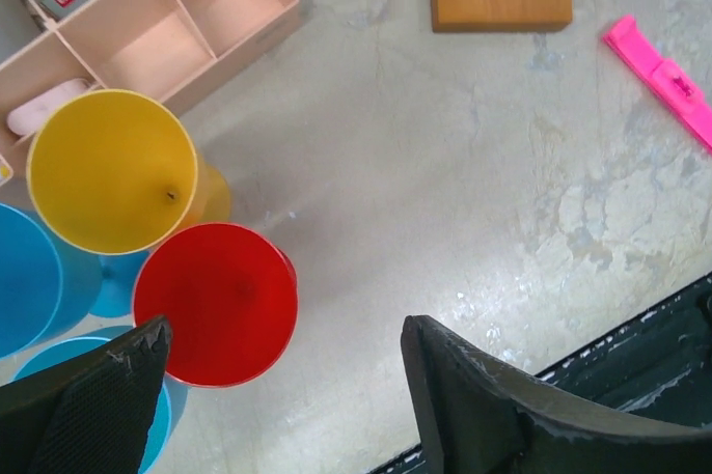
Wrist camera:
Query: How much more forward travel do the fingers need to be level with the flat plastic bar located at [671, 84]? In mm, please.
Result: 296 mm
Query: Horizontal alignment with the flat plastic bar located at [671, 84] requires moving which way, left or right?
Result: Right
